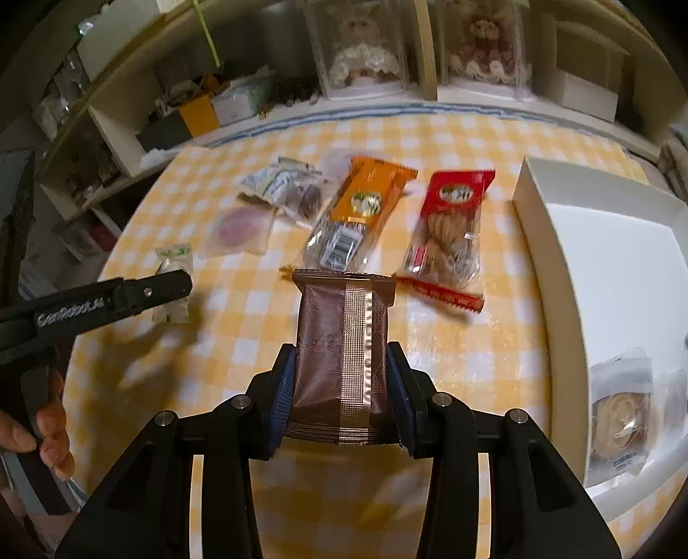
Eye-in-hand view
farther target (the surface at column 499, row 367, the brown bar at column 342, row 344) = The surface at column 499, row 367.
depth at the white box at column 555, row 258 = 11.7 centimeters.
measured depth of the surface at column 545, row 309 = 13.1 centimeters.
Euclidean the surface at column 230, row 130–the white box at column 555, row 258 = 48.8 centimeters.
